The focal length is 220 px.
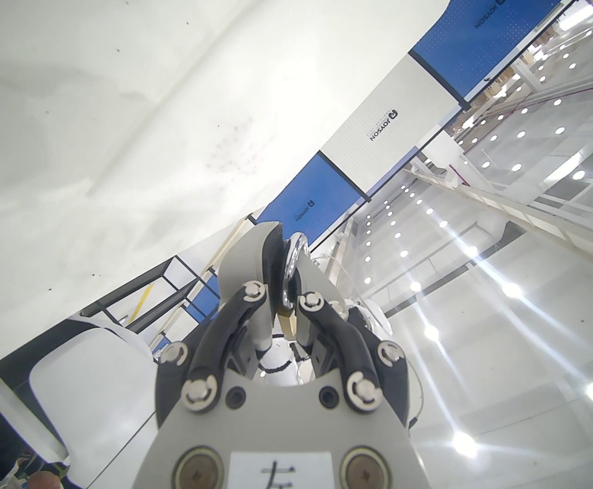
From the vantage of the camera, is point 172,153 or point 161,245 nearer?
point 172,153

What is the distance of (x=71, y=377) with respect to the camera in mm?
344

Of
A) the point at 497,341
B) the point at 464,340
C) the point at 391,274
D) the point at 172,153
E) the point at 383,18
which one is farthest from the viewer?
the point at 391,274

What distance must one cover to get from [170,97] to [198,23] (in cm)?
3.9

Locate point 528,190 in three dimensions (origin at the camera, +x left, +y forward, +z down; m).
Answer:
(-7.707, 6.527, -1.743)

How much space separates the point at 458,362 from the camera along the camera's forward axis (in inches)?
261.71

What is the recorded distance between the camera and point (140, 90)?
0.345 feet

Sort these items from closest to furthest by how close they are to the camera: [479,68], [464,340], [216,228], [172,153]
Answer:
[172,153], [216,228], [479,68], [464,340]

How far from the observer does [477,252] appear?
25.435ft

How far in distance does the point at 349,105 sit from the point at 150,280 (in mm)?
2492

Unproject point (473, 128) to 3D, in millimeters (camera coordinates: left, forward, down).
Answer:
(-7986, 9035, -5008)

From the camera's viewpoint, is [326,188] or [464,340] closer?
[326,188]

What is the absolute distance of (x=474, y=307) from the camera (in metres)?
7.07

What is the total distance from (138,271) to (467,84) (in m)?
3.24

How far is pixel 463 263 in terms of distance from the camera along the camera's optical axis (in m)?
7.88

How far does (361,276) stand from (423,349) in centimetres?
386.1

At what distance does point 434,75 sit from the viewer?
220.1 centimetres

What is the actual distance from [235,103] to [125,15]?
0.10m

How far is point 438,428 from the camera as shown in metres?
6.16

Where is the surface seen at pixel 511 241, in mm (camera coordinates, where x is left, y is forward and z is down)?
(-7529, 7041, -102)

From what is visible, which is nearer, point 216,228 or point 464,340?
point 216,228

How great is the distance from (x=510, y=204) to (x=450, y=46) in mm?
7183

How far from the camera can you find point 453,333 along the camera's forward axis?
7.18 metres
